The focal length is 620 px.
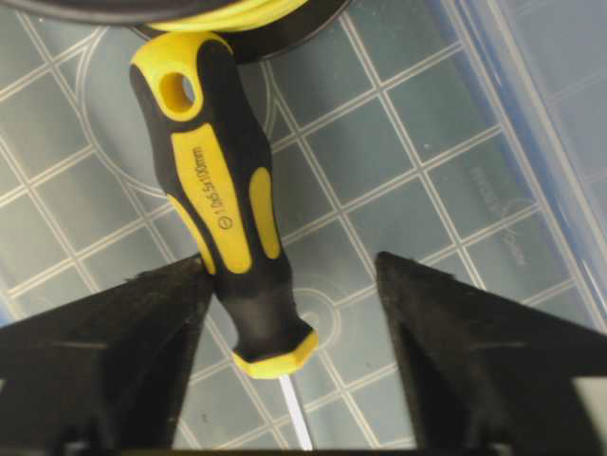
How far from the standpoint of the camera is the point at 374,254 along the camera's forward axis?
0.555 feet

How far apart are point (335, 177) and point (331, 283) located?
3.1 centimetres

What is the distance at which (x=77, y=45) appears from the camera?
0.512ft

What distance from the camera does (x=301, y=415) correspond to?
184mm

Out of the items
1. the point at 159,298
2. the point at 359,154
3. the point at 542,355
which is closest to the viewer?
the point at 542,355

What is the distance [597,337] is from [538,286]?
8.0 cm

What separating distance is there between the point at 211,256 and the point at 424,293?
0.05 m

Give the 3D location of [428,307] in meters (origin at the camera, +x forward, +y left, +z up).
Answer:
(0.114, -0.024, -0.013)

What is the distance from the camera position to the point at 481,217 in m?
0.16

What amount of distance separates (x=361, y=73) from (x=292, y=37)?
2.0cm

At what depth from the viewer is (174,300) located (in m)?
0.12

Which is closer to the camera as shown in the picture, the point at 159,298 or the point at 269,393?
the point at 159,298

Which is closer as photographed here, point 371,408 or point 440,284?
point 440,284

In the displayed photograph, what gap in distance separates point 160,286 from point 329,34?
78 mm

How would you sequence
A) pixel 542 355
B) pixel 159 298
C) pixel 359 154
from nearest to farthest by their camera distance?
pixel 542 355
pixel 159 298
pixel 359 154

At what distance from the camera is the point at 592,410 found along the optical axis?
77mm

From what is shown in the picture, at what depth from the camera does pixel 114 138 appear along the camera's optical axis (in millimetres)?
161

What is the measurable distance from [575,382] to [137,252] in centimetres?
12.2

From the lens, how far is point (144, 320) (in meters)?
0.11

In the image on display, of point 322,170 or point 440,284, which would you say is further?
point 322,170

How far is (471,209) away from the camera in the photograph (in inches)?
6.40

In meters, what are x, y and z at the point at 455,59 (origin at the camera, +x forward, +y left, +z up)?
(0.153, -0.039, 0.044)

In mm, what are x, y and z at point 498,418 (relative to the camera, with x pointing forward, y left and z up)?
(83, -27, -24)
